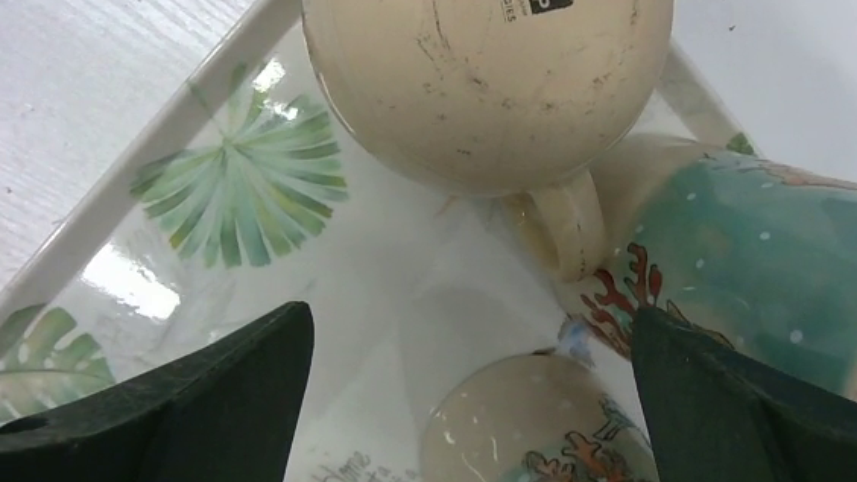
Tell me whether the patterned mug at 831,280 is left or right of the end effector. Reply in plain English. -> From what I can see, right.
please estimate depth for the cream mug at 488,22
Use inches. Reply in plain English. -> 5.1 inches, roughly.
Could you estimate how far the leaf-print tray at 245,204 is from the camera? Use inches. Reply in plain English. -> The camera is 8.3 inches from the leaf-print tray.
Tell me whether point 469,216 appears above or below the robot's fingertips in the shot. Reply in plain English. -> In the shot, point 469,216 is above the robot's fingertips.
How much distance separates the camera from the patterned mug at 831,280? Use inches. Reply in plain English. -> Around 5.1 inches.
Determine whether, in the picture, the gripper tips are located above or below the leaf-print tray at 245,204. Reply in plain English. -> In the picture, the gripper tips are below the leaf-print tray at 245,204.
